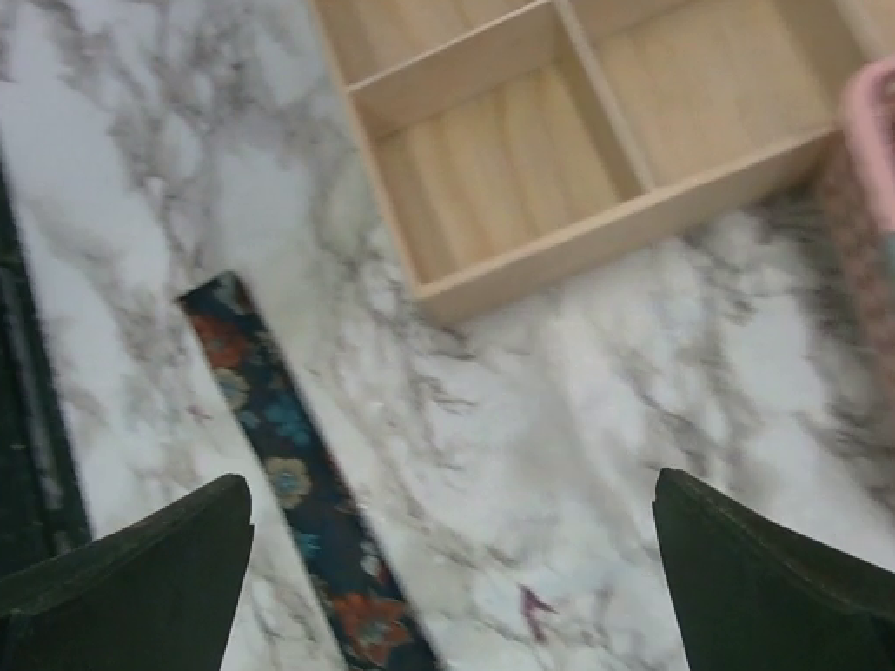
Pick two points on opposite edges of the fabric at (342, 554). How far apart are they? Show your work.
True span ≈ 3.6 cm
Opposite edges: (307, 573), (374, 538)
Apparent span = √((374 - 307)² + (573 - 538)²) = 76 px
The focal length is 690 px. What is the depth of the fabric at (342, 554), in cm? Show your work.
Depth = focal length · true span / apparent span = 690 · 3.6 / 76 = 32.7 cm
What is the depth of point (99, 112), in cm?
40.6
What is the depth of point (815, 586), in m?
0.083
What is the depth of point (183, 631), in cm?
11.3
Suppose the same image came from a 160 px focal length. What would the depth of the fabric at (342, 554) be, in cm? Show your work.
Depth = focal length · true span / apparent span = 160 · 3.6 / 76 = 7.6 cm
